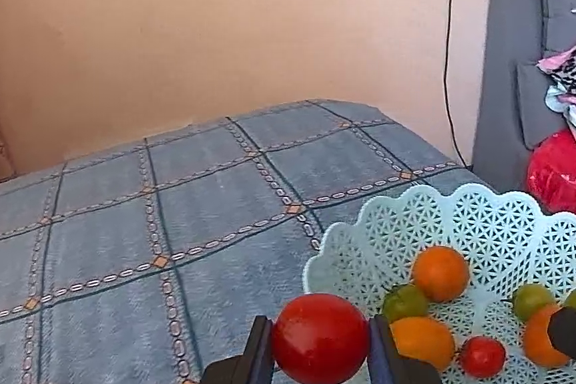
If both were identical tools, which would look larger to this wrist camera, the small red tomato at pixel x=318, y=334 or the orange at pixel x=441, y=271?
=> the small red tomato
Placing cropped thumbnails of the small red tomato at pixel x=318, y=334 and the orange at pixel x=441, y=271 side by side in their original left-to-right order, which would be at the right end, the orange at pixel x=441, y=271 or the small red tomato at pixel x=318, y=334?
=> the orange
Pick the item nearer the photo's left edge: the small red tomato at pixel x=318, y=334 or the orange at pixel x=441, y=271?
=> the small red tomato
